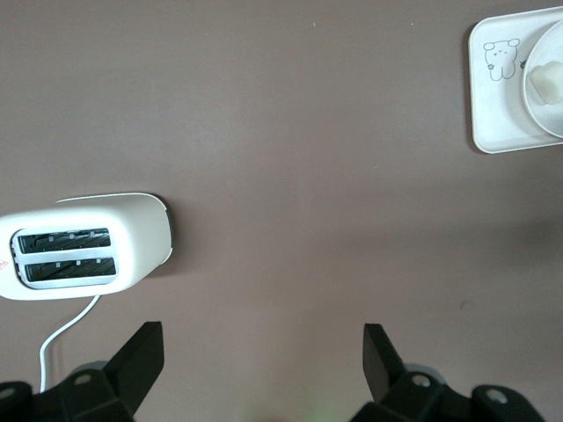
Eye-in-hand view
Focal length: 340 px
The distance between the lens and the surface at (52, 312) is 657 mm.
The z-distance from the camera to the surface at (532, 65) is 573 mm.
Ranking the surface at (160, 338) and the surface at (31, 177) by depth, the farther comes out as the surface at (31, 177).
